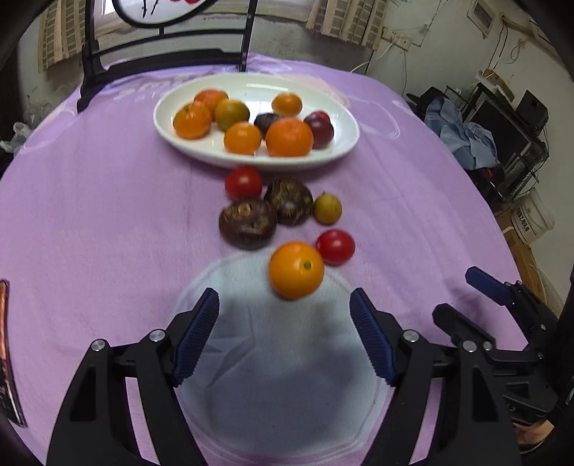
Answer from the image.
Estimate the camera's range to point <291, 394>. No need to be exact. 5 inches
How far is point <434, 203> from where the picture was taken? No need to be exact. 10 inches
how far is point <118, 143> from point <300, 313> in real life
No need to be exact. 11 inches
camera to point <400, 371> distance pls
No need to be exact. 2 inches
How distant is point <291, 394> from point <210, 362>? No need to be exact. 2 inches
